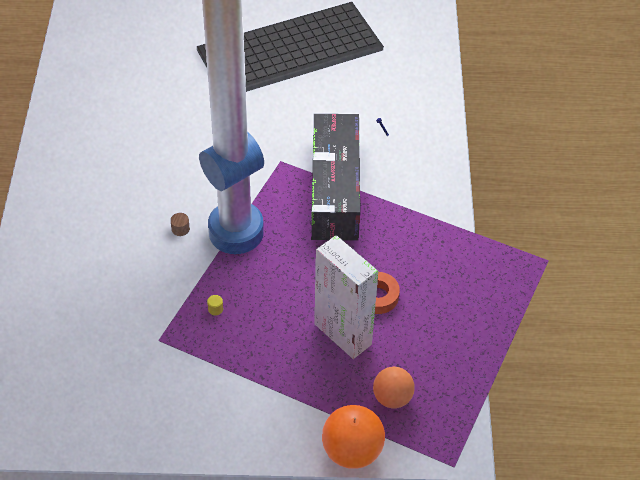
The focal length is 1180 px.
<question>Please tell me the depth of the cylinder near [180, 224] as seen from the camera. Measure in cm.</question>
<answer>Around 180 centimetres.</answer>
<question>depth from camera for the ball near [393, 387]
Measure in cm.</question>
<answer>The ball near [393, 387] sits about 159 centimetres away.</answer>
<question>How far back from the lens is the box near [345, 296] in cm?</question>
<answer>That's 158 centimetres.</answer>
<question>What depth does the camera see the surface at [355, 21] at in cm?</question>
<answer>It's roughly 210 centimetres from the lens.</answer>
<question>Can you tell how far the surface at [374, 234] is from the camera in cm?</question>
<answer>Estimated at 182 centimetres.</answer>
